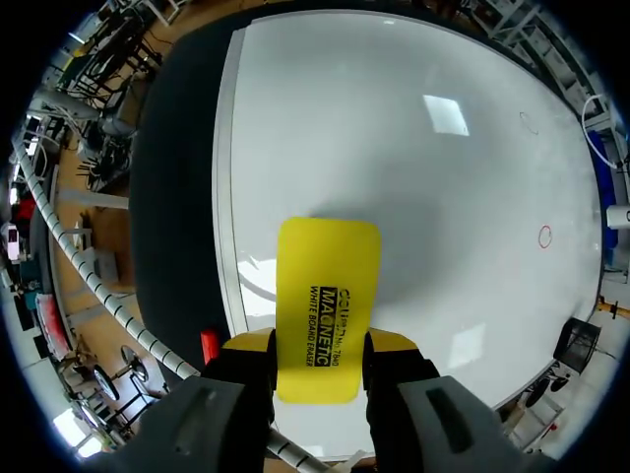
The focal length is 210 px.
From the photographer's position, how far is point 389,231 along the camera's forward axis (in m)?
0.146

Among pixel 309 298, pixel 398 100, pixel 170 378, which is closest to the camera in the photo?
pixel 309 298

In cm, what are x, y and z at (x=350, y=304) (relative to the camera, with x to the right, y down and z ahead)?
(1.3, 2.8, 8.8)

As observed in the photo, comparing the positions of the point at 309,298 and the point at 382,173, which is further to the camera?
the point at 382,173

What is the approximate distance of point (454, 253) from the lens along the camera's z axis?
0.145 meters

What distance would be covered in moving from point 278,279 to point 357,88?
16.9cm

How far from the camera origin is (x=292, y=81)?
14.5 centimetres

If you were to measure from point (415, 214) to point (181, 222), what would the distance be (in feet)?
0.644

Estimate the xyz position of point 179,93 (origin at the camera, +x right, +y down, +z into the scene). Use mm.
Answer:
(-162, -170, 150)

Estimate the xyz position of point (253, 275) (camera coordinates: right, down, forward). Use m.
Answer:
(-0.050, 0.026, 0.149)

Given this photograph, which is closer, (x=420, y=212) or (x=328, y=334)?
(x=328, y=334)

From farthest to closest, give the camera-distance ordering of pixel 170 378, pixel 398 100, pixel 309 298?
pixel 170 378, pixel 398 100, pixel 309 298

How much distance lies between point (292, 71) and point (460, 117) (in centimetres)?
16.7

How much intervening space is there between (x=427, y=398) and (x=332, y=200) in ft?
0.430

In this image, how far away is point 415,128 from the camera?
5.65 inches

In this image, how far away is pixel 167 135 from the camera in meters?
0.153

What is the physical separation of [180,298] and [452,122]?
304 millimetres

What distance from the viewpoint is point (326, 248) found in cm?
8.7

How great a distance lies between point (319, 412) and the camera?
15.1cm

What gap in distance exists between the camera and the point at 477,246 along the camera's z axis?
0.144 m

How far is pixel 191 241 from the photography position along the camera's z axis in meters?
0.154

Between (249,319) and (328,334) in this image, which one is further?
(249,319)

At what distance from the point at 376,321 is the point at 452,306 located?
7.1cm
